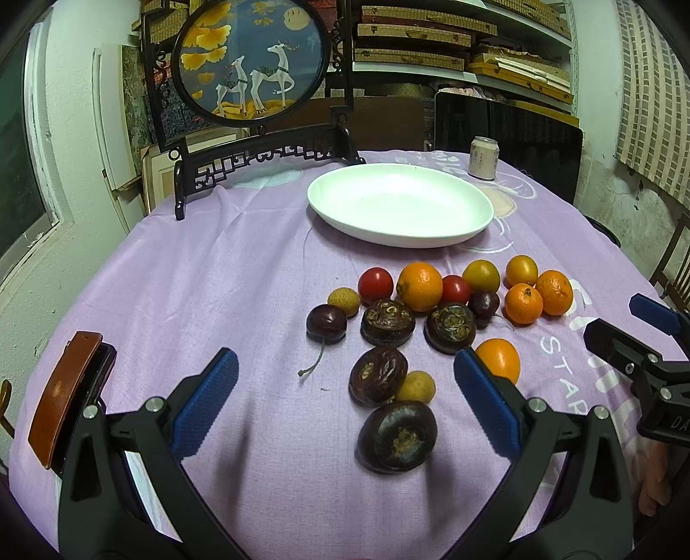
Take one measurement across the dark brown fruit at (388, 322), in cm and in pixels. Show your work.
Actual size ≈ 4.0 cm
Endpoints: (362, 318), (414, 327)
Size in the image = sqrt((414 - 362)^2 + (327 - 318)^2) = 53 px
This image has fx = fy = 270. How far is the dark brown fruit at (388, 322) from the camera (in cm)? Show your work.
Depth = focal length * actual size / size in the image = 270 * 4.0 / 53 = 20.4 cm
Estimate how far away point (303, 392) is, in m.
0.164
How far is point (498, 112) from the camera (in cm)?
91.7
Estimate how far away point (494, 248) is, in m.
0.293
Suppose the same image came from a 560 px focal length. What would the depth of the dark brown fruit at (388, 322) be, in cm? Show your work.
Depth = focal length * actual size / size in the image = 560 * 4.0 / 53 = 42.3 cm
